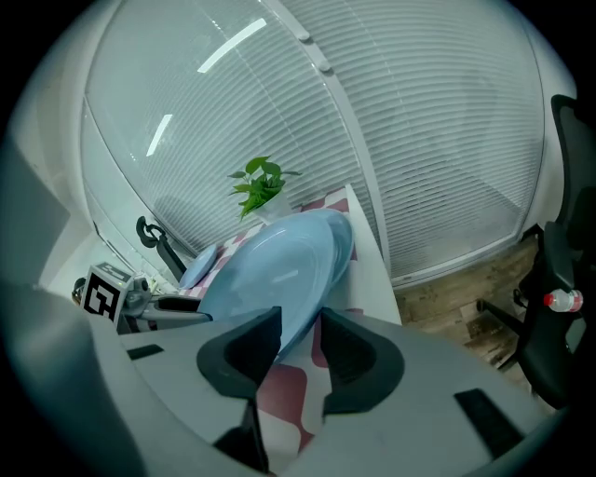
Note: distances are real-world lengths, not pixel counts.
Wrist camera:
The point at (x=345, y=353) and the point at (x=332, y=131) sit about forty-eight centimetres from each other.
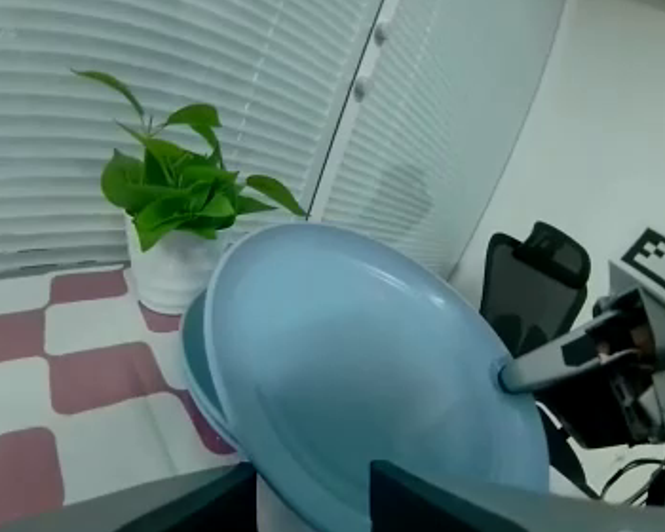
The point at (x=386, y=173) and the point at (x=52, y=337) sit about sixty-eight centimetres from each other.
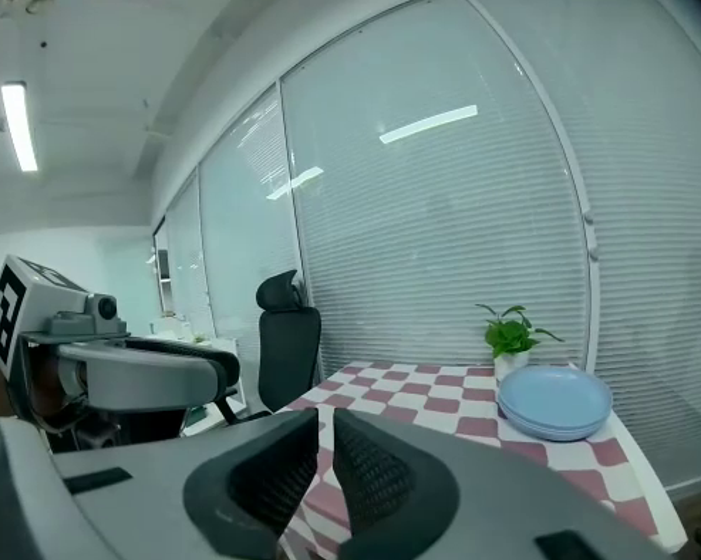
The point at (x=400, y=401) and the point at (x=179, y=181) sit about two hundred sixty-eight centimetres from each other.
